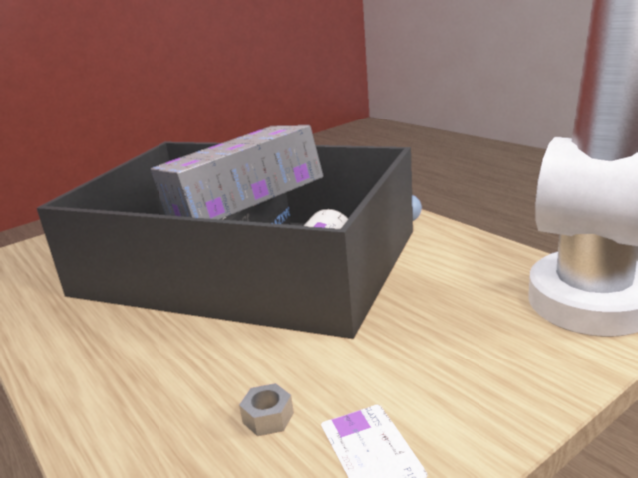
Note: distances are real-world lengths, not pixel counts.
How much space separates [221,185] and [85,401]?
10.22 inches

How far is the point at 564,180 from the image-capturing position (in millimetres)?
544

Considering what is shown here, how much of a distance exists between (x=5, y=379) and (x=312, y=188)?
1.456ft

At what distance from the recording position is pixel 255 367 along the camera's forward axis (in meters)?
0.578

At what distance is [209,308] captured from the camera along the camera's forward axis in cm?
66.1

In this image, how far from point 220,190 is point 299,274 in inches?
5.59

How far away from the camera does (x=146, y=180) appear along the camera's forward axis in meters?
0.863

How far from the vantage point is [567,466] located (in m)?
1.471

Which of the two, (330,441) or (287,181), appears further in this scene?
(287,181)

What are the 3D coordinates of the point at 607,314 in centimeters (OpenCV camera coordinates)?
(26.9, 7.0, 55.6)

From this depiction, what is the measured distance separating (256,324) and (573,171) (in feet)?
1.152

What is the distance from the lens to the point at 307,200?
852mm

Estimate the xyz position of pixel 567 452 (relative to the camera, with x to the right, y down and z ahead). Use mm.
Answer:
(195, 168, 468)

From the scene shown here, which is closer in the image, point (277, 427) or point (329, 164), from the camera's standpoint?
point (277, 427)

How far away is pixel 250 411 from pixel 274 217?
331 millimetres

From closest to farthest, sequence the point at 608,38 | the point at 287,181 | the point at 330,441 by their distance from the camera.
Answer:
the point at 330,441 < the point at 608,38 < the point at 287,181

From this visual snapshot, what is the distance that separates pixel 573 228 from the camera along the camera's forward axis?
55.9cm

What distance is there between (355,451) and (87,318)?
14.95 inches

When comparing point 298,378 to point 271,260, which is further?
point 271,260

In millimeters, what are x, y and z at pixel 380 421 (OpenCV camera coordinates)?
(51, 152, 495)

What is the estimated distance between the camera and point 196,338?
634 mm

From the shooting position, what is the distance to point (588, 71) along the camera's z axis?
54.1cm

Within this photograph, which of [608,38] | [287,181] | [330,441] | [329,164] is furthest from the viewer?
[329,164]
